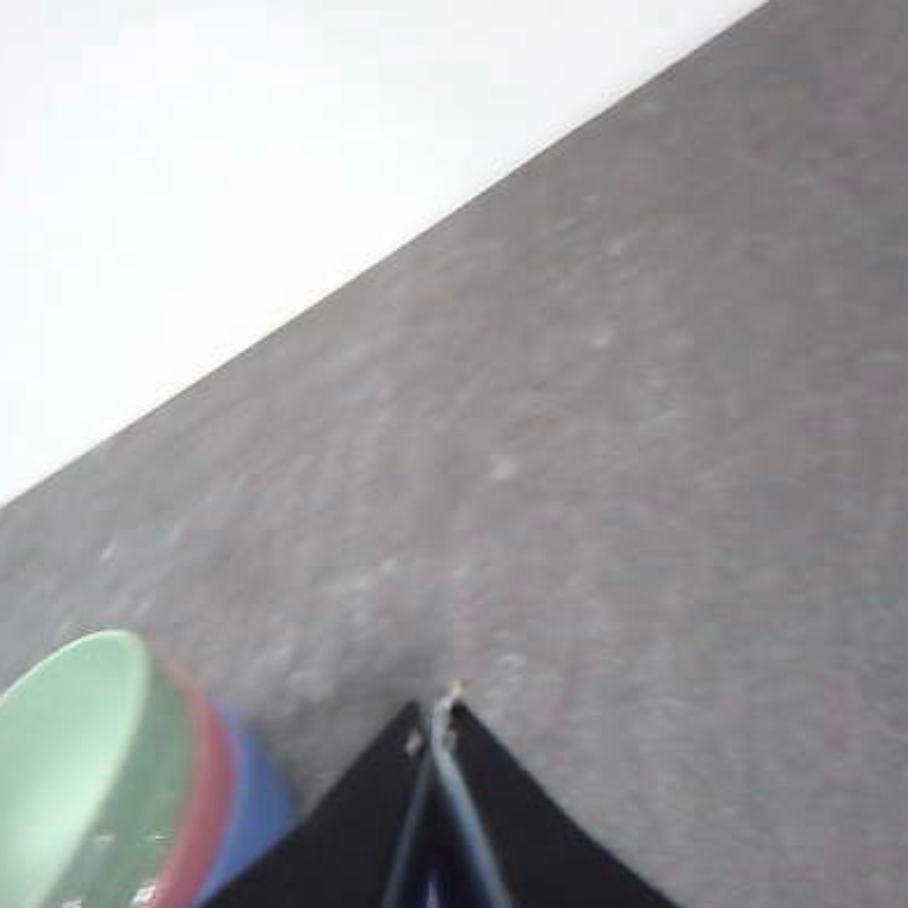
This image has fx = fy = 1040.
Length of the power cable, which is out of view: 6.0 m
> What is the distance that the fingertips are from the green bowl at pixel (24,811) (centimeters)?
35.2cm
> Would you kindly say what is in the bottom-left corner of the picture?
It is a stack of nested bowls.
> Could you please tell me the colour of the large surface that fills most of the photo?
Brownish grey
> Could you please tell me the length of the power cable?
6.0 m
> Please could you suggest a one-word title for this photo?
Bowls
